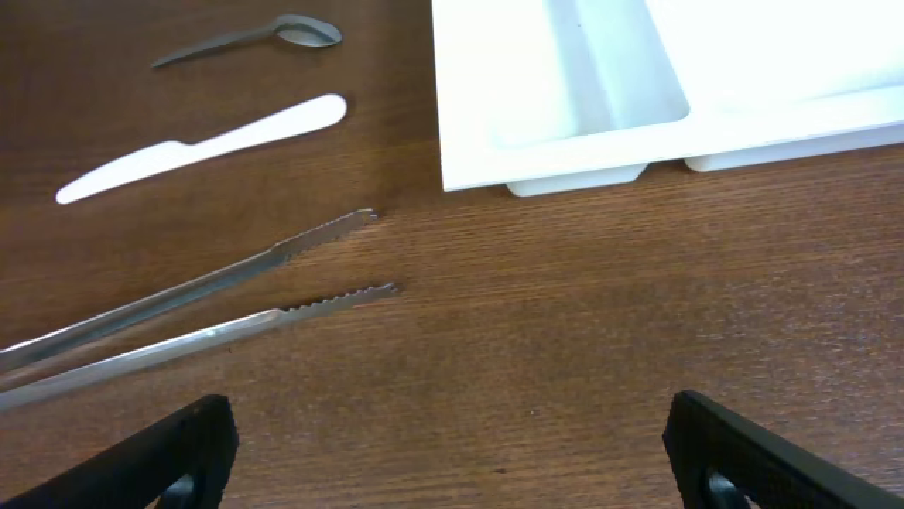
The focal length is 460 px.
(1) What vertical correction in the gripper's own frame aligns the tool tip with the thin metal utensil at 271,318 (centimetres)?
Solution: Down 4.2 cm
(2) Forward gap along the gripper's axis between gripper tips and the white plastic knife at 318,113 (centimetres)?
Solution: Around 19.3 cm
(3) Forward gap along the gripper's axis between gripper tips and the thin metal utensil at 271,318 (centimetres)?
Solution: Around 9.9 cm
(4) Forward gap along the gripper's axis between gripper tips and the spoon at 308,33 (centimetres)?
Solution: Around 25.0 cm
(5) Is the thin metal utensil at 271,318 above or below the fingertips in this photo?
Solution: Above
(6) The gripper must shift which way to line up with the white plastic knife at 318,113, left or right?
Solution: Left
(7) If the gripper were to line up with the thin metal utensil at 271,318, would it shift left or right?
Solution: Left
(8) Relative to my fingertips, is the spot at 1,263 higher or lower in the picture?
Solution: Higher
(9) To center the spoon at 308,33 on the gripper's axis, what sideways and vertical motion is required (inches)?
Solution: Left 3.6 in, up 2.8 in
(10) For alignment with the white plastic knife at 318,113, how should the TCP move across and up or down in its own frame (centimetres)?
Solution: Left 7.5 cm, up 3.1 cm
